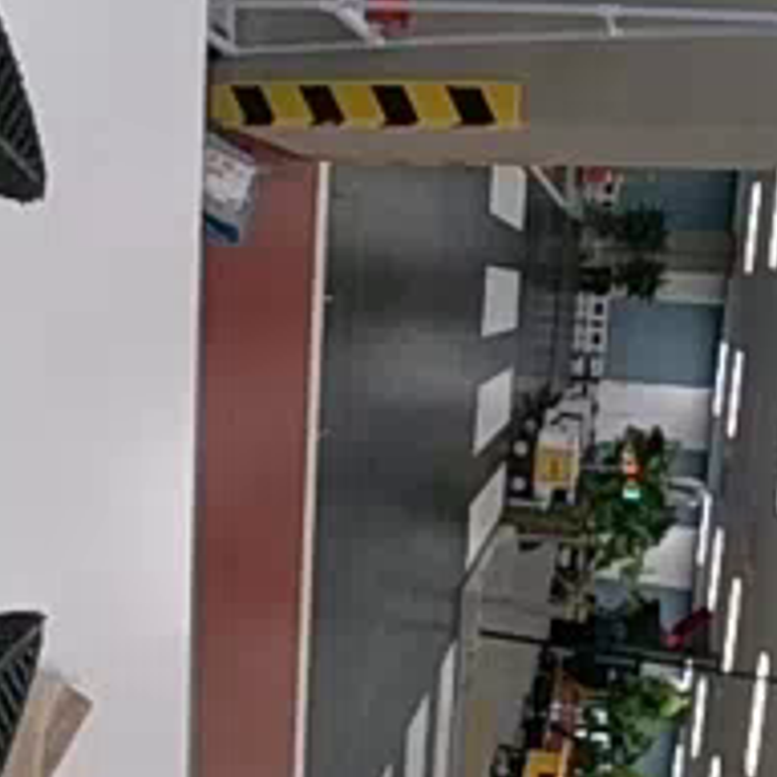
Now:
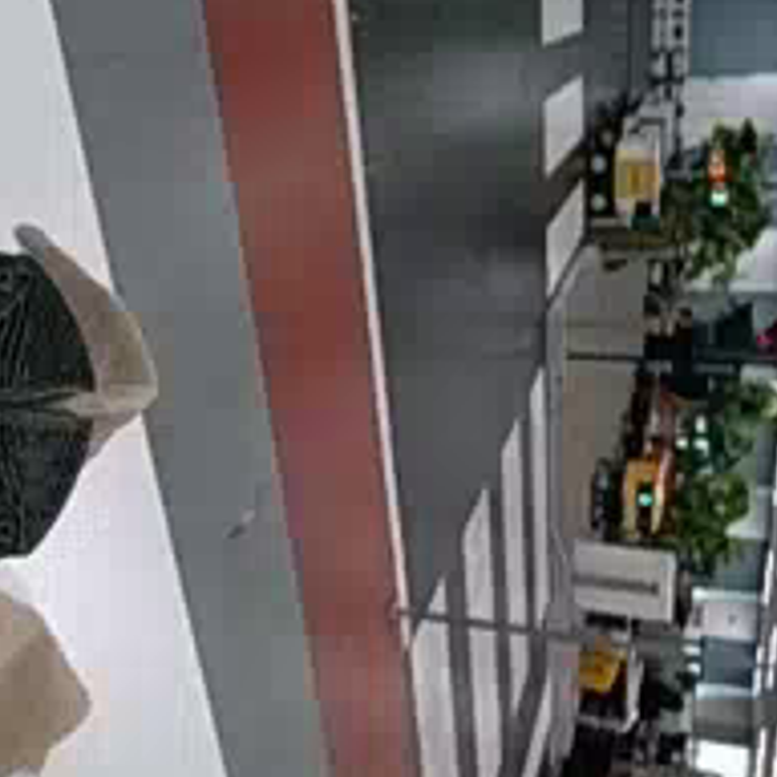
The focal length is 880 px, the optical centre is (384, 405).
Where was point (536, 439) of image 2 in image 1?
[442, 715]
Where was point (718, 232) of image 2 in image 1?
[627, 526]
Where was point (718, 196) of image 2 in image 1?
[629, 492]
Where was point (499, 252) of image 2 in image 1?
[426, 522]
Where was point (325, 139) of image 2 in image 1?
[288, 402]
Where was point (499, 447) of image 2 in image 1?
[407, 721]
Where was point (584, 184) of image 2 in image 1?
[507, 465]
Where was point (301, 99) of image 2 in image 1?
[273, 364]
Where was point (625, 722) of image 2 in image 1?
out of view
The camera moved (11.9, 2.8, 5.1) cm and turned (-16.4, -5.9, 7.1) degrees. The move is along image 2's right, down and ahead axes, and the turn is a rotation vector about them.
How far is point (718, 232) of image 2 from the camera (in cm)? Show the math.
Same point in image 1: (627, 526)
Lens distortion: small
Without the rotation = (627, 526) rotated by (16.4, 5.9, -7.1) degrees = (728, 234)
Parallax in x = 728 - 718 = 10 px
Pixels from centre = 728 - 384 = 344 px
Depth = (focal length * move right - pixels from centre * move ahead) / parallax = (880 * 11.9 - 344 * 5.1) / 10 = (10472 - 1754.4) / 10 = 8717.6 / 10 = 871.8 cm
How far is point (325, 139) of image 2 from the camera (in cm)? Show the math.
Same point in image 1: (288, 402)
Lens distortion: small
Without the rotation = (288, 402) rotated by (16.4, 5.9, -7.1) degrees = (362, 151)
Parallax in x = 362 - 325 = 37 px
Pixels from centre = 362 - 384 = -22 px
Depth = (focal length * move right - pixels from centre * move ahead) / parallax = (880 * 11.9 - (-22) * 5.1) / 37 = (10472 - (-112.2)) / 37 = 10584.2 / 37 = 286.1 cm
